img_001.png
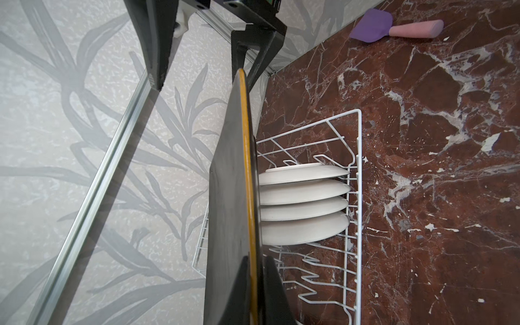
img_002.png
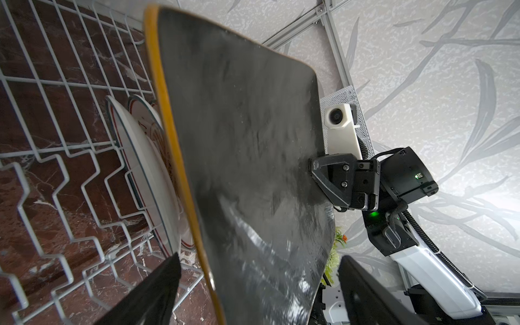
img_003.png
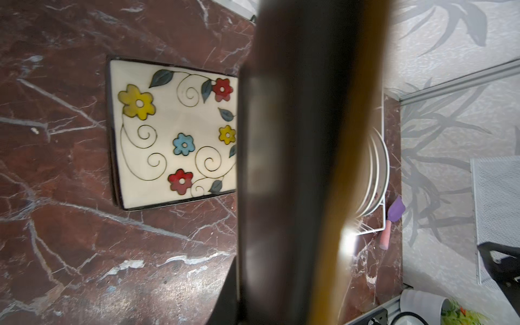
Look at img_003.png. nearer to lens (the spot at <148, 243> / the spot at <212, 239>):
The spot at <148, 243>.
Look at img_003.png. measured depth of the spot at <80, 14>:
27.0 centimetres.
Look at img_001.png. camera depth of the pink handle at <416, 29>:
35.3 centimetres.
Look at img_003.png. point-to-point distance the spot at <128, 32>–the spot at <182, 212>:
29.6 centimetres.
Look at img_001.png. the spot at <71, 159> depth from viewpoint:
41.4 centimetres.
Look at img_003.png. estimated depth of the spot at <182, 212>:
32.7 centimetres.
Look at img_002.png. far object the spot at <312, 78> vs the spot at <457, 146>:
The spot at <457, 146>.
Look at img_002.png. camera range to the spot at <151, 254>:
29.5 centimetres.
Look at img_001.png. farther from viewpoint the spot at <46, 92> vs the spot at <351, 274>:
The spot at <46, 92>.
